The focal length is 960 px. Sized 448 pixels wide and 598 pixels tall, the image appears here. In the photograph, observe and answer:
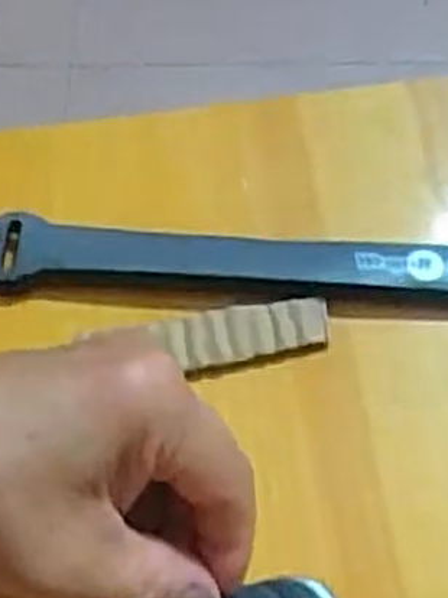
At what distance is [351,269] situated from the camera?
1.097ft

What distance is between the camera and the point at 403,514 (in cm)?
31.5

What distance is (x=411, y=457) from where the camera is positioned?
0.32 metres

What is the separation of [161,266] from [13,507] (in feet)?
0.40

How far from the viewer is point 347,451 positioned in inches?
12.63

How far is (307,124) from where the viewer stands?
1.281 ft

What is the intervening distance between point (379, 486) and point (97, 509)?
0.359 feet

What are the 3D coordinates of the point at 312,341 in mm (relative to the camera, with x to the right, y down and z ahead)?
(31, 15, 330)

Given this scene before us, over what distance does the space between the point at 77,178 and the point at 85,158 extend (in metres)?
0.01

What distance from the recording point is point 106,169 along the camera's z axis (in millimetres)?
400

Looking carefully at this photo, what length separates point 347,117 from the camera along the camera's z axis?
39.2 cm

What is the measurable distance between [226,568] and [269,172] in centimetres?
18.0

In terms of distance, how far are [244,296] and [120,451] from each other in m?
0.10

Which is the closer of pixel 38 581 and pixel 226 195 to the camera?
pixel 38 581

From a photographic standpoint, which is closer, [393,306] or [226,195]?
[393,306]

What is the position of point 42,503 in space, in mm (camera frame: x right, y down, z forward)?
(-44, 50, 238)

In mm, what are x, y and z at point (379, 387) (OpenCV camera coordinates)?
(53, 30, 326)

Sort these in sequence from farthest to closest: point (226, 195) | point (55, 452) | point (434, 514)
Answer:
point (226, 195) → point (434, 514) → point (55, 452)

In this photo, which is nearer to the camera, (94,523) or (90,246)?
(94,523)

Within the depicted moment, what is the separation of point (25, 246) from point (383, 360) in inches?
5.24

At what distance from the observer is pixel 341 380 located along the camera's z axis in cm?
32.7

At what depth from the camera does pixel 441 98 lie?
38.7 cm

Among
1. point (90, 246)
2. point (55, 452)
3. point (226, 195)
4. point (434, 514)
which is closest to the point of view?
point (55, 452)
